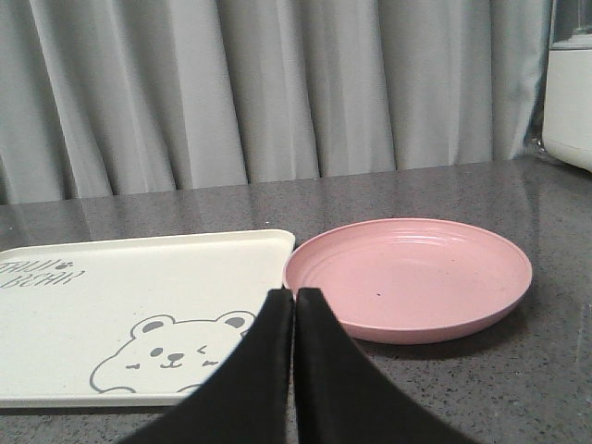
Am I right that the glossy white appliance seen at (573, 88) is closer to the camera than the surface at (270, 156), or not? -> yep
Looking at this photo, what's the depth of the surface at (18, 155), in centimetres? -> approximately 83 centimetres
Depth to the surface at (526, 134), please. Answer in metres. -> approximately 0.73 metres
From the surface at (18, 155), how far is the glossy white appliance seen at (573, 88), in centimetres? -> approximately 89 centimetres
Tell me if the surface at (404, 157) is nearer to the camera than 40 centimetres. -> nope
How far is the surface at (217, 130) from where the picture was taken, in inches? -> approximately 31 inches
